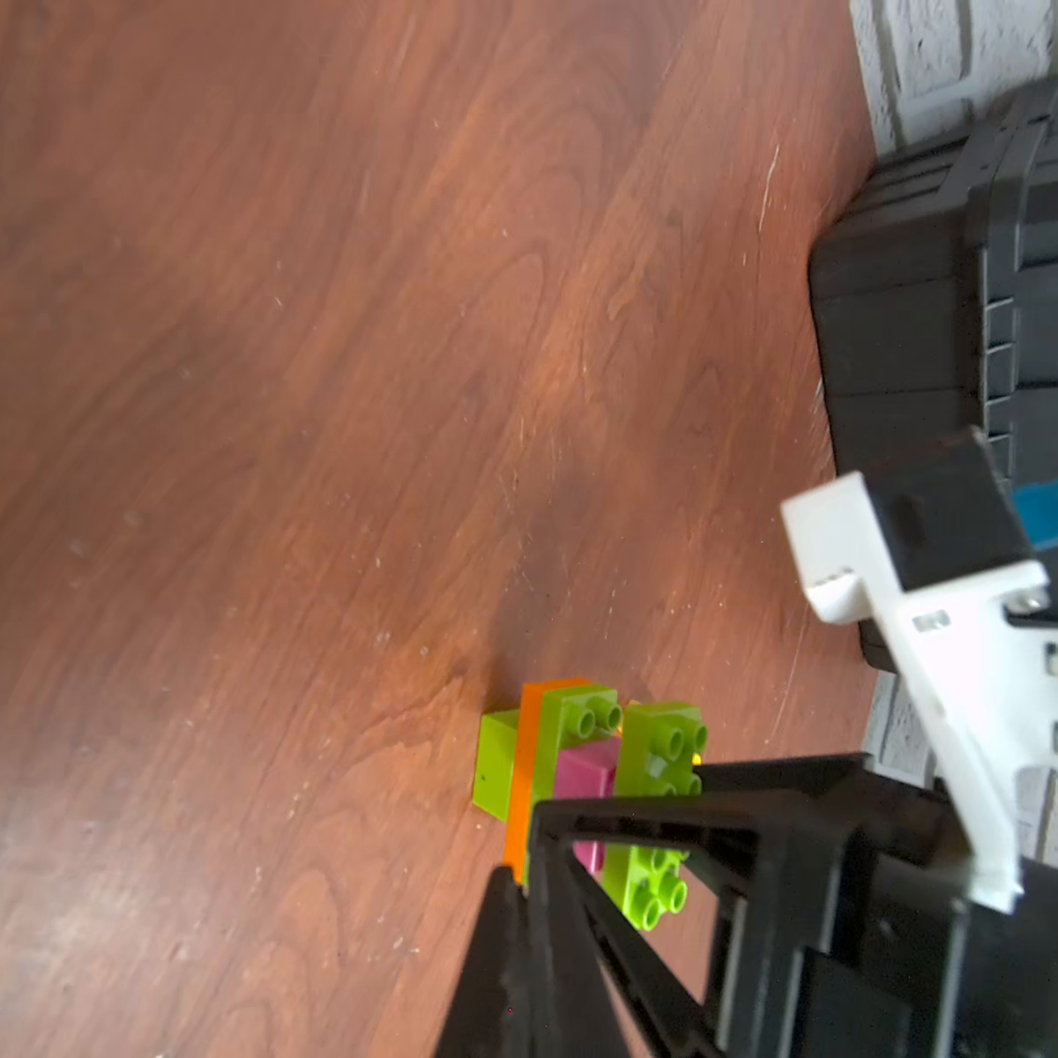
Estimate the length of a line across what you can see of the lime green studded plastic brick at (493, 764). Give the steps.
Actual size ≈ 3.5 cm
Endpoints: (488, 813), (500, 712)
Size in the image = √((500 − 488)² + (813 − 712)²) = 102 px
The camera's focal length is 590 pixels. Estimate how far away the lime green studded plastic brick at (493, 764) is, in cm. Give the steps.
Distance = focal length × actual size ÷ size in the image = 590 × 3.5 ÷ 102 = 20.2 cm
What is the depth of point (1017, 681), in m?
0.136
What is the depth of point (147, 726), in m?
0.145
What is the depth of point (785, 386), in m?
0.389
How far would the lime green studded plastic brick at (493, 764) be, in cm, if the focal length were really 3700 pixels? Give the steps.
Distance = focal length × actual size ÷ size in the image = 3700 × 3.5 ÷ 102 = 127.0 cm
